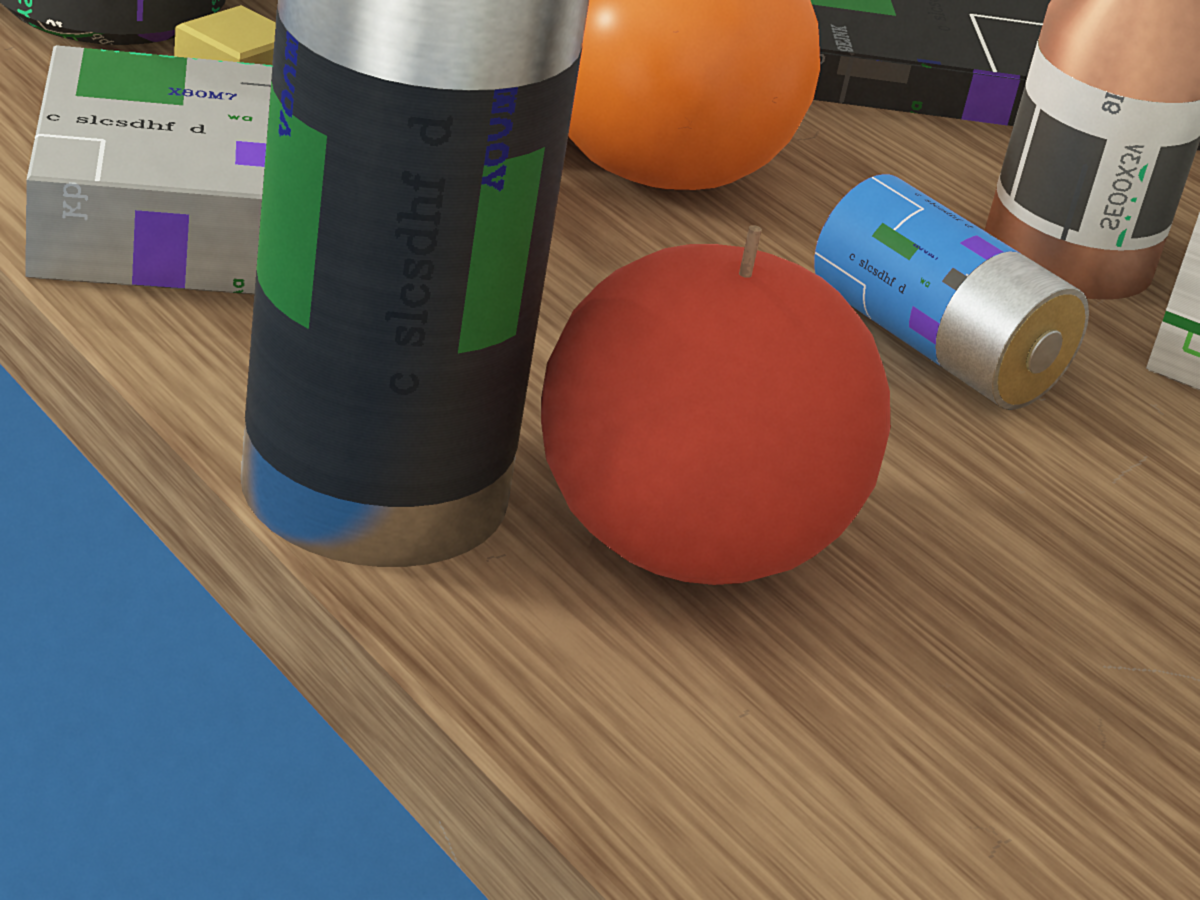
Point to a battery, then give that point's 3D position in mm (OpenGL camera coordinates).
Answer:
(952,291), at (83, 37, -523)

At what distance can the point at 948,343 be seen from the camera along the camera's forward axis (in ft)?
1.721

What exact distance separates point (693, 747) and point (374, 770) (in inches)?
2.57

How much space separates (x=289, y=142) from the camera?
1.324 ft

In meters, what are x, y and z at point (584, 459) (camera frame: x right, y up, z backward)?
(-0.003, -0.002, -0.428)

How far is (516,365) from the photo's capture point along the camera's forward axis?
43.4 centimetres

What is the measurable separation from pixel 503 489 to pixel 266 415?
51 mm

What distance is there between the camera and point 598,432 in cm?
42.4

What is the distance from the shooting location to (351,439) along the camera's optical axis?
1.400ft

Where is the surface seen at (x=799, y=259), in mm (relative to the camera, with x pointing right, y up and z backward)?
(52, 50, -579)

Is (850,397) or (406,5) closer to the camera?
(406,5)

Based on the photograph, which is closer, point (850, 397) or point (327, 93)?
point (327, 93)

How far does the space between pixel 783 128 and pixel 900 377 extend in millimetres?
81

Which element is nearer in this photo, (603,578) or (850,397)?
(850,397)

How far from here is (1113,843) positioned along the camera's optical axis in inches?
16.11

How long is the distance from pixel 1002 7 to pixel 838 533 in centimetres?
31.8

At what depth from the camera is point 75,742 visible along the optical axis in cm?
149.8

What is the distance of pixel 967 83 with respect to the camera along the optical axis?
2.171 feet
